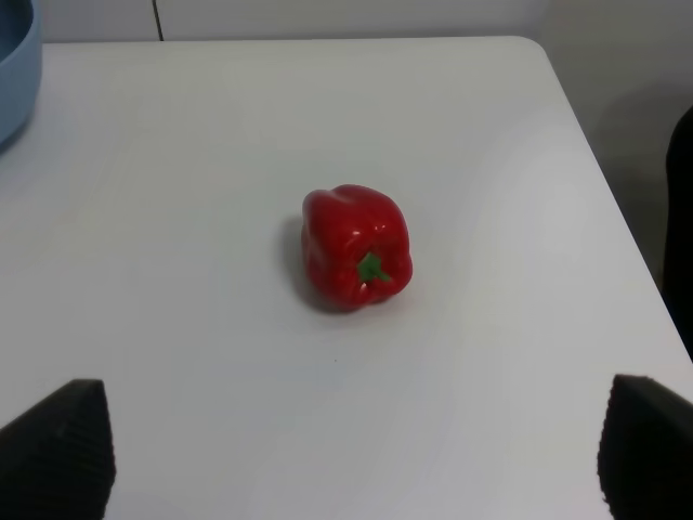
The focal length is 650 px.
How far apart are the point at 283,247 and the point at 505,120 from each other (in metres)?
0.249

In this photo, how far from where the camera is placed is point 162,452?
38.5cm

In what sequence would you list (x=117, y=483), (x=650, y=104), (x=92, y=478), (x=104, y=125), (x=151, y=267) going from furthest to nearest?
(x=650, y=104)
(x=104, y=125)
(x=151, y=267)
(x=117, y=483)
(x=92, y=478)

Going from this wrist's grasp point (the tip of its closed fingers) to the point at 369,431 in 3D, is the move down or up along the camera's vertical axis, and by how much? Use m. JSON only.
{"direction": "down", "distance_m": 0.071}

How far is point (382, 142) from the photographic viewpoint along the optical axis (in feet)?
1.861

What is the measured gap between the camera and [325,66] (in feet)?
2.070

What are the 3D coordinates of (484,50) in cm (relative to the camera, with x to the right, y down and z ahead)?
(14.2, -21.5, 66.2)

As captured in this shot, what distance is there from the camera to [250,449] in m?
0.388

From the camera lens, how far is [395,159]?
0.553 m

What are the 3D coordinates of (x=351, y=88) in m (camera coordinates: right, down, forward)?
(0.007, -0.165, 0.612)

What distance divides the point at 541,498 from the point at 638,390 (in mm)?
295

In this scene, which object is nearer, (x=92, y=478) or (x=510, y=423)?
(x=92, y=478)

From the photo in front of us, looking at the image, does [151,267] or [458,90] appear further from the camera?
[458,90]

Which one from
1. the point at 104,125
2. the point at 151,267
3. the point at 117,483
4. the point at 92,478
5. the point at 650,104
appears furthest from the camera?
the point at 650,104

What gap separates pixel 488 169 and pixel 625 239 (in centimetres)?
12.1

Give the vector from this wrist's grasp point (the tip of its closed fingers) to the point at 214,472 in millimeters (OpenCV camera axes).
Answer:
(-79, 89, 259)

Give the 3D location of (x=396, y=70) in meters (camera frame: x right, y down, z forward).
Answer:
(0.051, -0.187, 0.633)

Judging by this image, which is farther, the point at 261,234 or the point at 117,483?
the point at 261,234

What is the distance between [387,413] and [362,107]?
30.1cm

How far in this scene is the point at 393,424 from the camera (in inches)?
15.82

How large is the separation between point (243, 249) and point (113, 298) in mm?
96

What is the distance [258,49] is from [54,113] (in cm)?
19.8

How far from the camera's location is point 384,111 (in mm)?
594

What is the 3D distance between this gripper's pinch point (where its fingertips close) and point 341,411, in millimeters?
293

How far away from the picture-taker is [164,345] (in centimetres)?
43.1

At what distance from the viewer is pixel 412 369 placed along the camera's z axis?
42.7cm

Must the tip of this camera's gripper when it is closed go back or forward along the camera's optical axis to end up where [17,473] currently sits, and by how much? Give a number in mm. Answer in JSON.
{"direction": "back", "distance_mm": 33}
